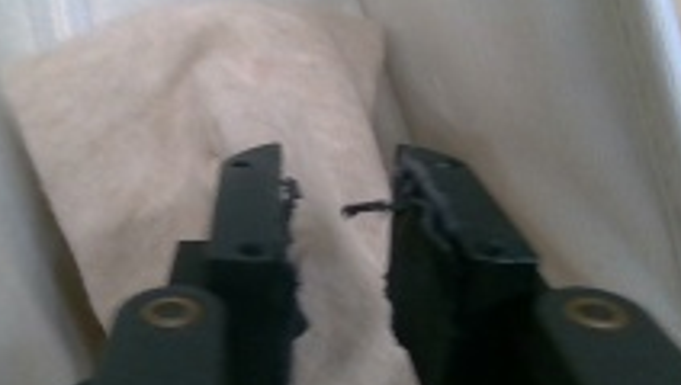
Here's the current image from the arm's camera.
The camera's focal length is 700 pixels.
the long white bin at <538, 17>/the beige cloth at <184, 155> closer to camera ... The long white bin.
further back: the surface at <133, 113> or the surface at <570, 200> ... The surface at <133, 113>.
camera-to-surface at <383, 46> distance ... 173 millimetres.
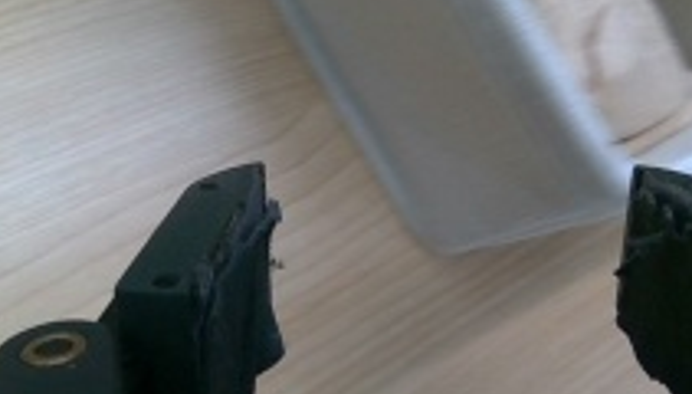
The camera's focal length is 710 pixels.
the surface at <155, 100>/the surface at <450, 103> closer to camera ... The surface at <450, 103>.
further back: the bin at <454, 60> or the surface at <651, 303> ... The bin at <454, 60>.
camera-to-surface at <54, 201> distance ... 192 millimetres.
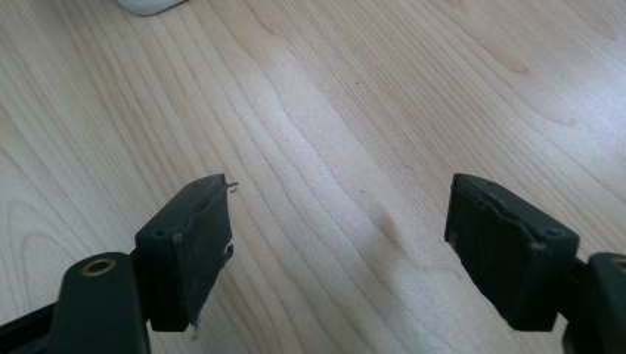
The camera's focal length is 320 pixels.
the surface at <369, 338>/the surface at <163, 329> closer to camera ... The surface at <163, 329>.
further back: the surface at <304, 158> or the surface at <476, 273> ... The surface at <304, 158>.
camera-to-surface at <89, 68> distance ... 142 millimetres.
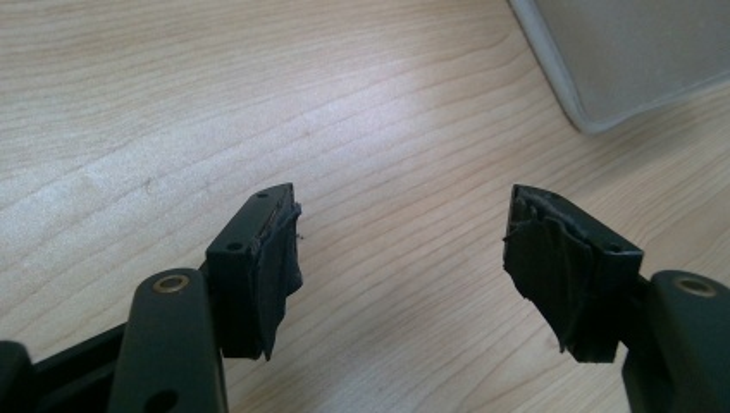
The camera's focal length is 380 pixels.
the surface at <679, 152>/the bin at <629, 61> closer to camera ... The bin at <629, 61>.
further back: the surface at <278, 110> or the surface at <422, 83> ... The surface at <422, 83>.
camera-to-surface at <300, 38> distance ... 137 millimetres.
